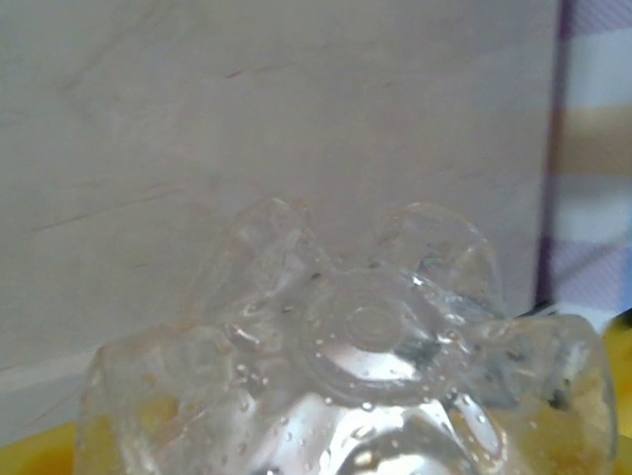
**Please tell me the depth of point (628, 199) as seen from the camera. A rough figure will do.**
60 centimetres

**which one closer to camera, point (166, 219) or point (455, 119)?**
point (166, 219)

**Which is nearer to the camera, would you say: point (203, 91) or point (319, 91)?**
point (203, 91)

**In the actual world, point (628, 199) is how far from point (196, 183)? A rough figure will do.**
56 centimetres

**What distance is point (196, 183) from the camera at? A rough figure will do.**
27 centimetres

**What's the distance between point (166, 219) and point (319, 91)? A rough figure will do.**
14 centimetres

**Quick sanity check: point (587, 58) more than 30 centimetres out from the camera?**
yep

